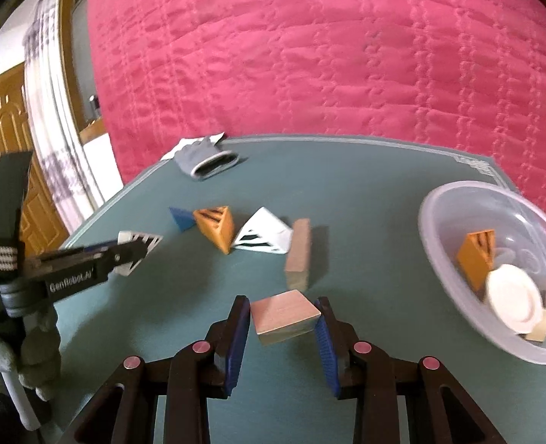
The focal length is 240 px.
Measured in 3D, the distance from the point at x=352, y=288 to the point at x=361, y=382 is 115mm.
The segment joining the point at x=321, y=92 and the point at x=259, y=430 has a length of 521mm.
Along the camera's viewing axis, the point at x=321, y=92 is 427mm out.
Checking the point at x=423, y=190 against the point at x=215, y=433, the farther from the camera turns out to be the point at x=423, y=190.
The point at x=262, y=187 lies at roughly 316mm from the camera.
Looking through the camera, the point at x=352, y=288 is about 168mm away.
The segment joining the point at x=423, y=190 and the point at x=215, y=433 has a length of 333mm.
